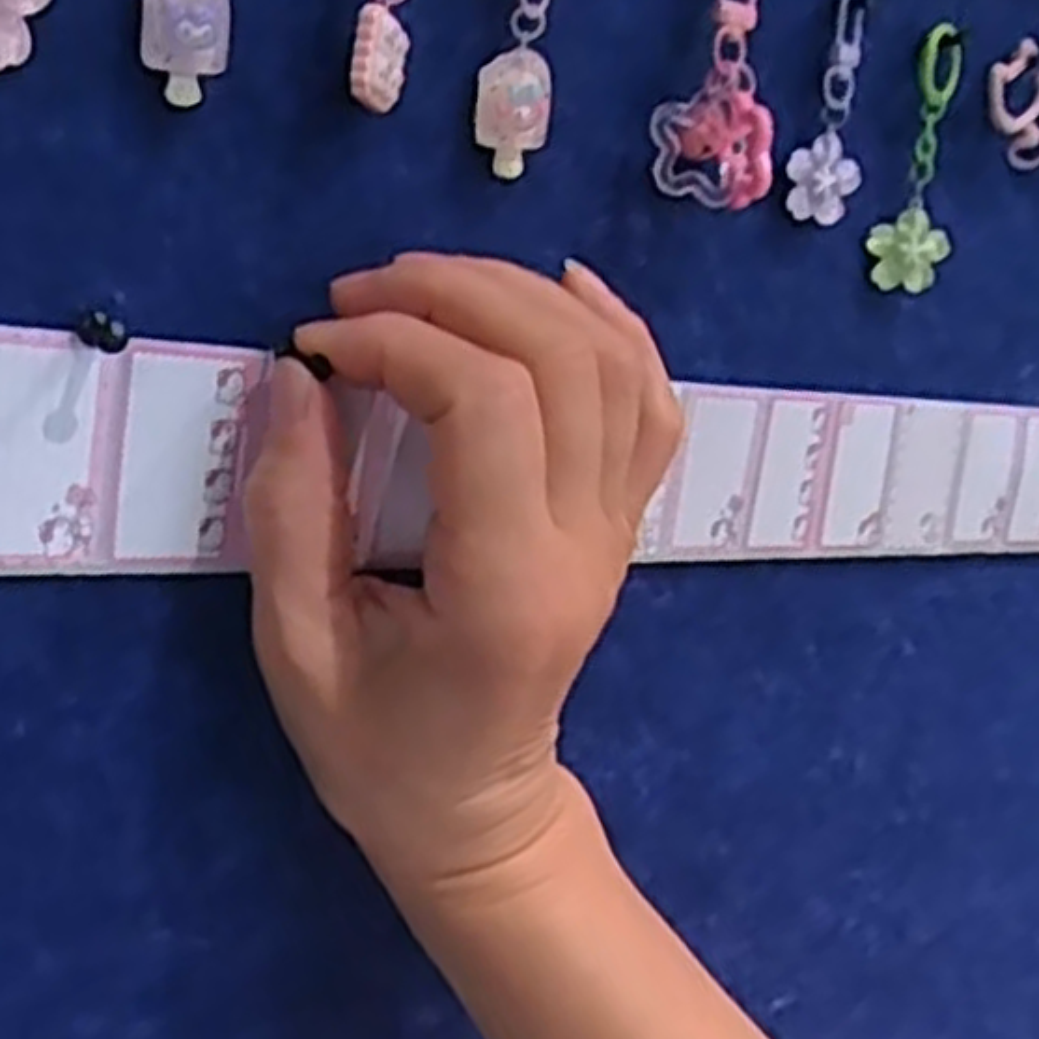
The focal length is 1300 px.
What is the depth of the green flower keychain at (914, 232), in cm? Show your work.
Edges: (957, 27), (881, 292)
Physical size ≈ 8.4 cm
Size in the image = √((957 - 881)² + (292 - 27)²) = 276 px
Depth = focal length · physical size / size in the image = 1300 · 8.4 / 276 = 39.6 cm
